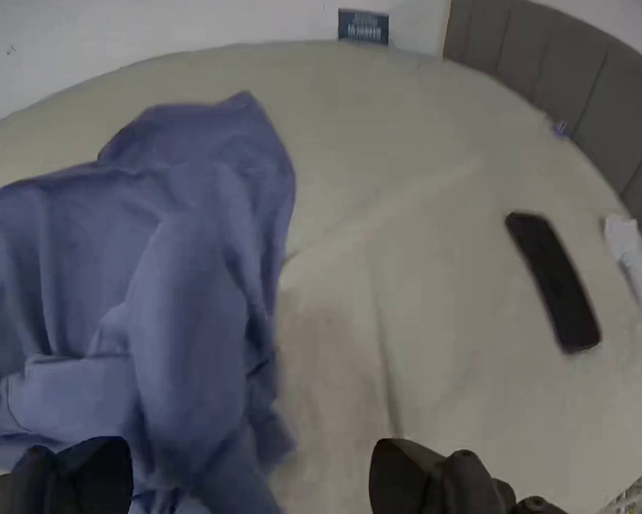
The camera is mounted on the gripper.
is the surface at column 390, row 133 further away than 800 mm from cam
Nope.

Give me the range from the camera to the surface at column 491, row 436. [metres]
Roughly 0.151 m from the viewpoint.

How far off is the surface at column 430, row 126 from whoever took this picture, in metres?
The depth is 0.378 m.

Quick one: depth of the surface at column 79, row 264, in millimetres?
I'd estimate 181 mm.

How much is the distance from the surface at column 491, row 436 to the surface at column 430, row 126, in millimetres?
Somewhere around 371 mm.

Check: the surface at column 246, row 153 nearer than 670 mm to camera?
Yep.

